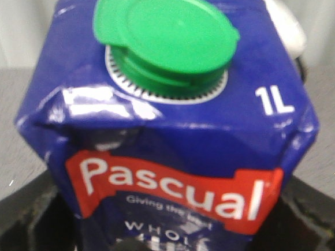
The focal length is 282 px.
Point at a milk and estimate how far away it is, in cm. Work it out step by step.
Pixel: (165, 119)
Opposite edges: (18, 112), (315, 112)
Apparent size = 315 - 18 = 297 px
Physical size ≈ 6.2 cm
Distance from the camera = focal length × physical size / apparent size = 282 × 6.2 / 297 = 5.9 cm
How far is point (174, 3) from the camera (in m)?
0.066
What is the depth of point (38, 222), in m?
0.070
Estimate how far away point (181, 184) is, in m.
0.066
